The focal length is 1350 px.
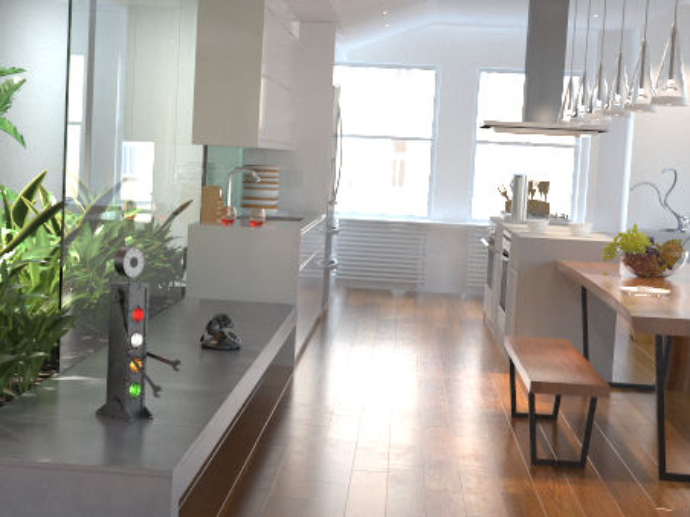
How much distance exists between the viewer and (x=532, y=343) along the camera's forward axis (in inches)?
264

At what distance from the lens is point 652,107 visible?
21.4 ft

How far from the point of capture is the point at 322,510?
4804 millimetres

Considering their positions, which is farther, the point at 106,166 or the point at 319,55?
the point at 319,55

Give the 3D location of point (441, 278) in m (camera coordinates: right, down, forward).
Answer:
(0.92, 0.19, 13.06)

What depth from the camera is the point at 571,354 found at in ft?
21.0

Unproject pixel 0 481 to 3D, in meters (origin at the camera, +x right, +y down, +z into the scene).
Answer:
(-0.96, 0.62, 3.71)

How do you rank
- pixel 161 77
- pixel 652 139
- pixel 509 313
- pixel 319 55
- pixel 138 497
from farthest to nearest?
1. pixel 652 139
2. pixel 319 55
3. pixel 509 313
4. pixel 161 77
5. pixel 138 497

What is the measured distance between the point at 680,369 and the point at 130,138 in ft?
11.8

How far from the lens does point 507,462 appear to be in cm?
576

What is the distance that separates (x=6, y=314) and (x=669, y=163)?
28.2 feet

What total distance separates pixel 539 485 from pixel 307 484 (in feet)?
3.07

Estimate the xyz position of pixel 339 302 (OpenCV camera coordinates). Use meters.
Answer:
(-0.05, 0.38, 11.67)

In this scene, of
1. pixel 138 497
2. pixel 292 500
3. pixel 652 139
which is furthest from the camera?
pixel 652 139

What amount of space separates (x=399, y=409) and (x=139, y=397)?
8.69ft

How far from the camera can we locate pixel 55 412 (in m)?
4.39

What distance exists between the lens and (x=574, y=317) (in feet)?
26.8

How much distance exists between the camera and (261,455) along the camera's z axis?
5.61 m

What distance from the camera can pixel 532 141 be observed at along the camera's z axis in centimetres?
1307

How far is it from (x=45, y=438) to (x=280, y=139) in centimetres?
550

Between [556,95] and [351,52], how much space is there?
3169 mm

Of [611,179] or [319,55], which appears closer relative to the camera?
[319,55]

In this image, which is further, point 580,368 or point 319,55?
point 319,55
